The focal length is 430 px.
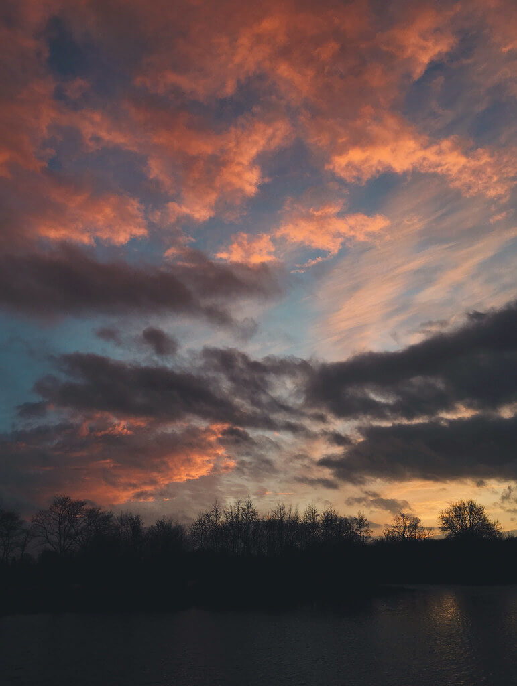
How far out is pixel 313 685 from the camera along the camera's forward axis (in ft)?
84.1

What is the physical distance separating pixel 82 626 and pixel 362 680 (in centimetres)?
3746

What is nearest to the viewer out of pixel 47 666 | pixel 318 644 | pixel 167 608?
pixel 47 666

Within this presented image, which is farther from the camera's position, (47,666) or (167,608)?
(167,608)

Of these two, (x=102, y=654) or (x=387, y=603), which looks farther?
(x=387, y=603)

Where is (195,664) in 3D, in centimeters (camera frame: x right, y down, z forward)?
(-461, 2355, 3133)

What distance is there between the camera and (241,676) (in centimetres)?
2812

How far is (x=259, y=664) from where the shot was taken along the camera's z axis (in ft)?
103

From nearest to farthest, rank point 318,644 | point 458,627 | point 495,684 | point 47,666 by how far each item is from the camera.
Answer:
1. point 495,684
2. point 47,666
3. point 318,644
4. point 458,627

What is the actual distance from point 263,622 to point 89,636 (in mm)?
19661

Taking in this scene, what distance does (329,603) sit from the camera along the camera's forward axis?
7000 cm

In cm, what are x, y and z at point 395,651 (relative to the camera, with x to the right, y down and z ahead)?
(1121, 2517, 3494)

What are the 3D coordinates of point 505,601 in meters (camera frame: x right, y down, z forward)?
(38.61, 40.33, 66.88)

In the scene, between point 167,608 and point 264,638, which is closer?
point 264,638

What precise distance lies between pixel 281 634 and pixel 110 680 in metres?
20.2

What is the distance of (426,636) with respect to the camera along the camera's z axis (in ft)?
133

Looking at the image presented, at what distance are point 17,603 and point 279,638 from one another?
58520 millimetres

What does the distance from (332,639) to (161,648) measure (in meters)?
15.7

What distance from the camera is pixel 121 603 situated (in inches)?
2844

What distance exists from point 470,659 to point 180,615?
3931 centimetres

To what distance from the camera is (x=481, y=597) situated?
73938mm

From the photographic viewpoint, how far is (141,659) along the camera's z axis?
33.4m

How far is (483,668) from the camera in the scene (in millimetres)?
29484
